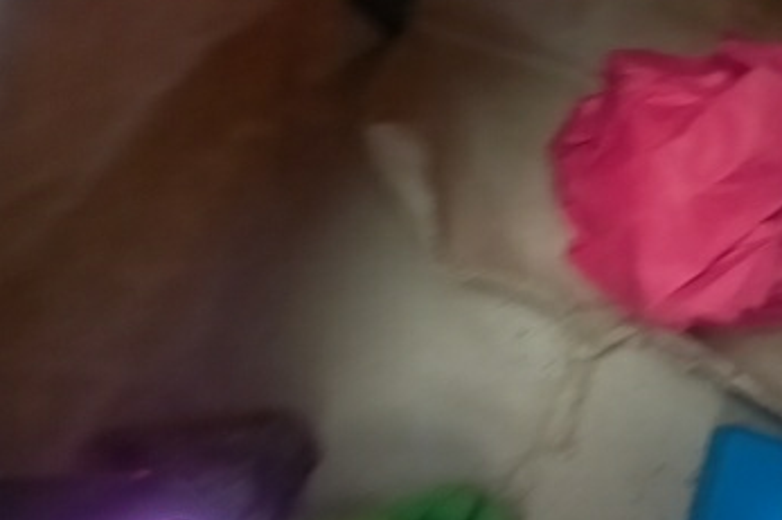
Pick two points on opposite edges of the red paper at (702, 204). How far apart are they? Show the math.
Physical span ≈ 4.6 cm
Opposite edges: (698, 56), (707, 326)
Apparent span = √((707 − 698)² + (326 − 56)²) = 270 px
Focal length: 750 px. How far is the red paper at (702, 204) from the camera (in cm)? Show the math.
Distance = focal length × physical span ÷ apparent span = 750 × 4.6 ÷ 270 = 12.8 cm
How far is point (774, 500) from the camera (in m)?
0.14
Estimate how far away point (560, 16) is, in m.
0.16
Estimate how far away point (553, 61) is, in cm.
16.7
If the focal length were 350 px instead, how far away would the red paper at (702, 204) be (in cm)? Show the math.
Distance = focal length × physical span ÷ apparent span = 350 × 4.6 ÷ 270 = 6.0 cm
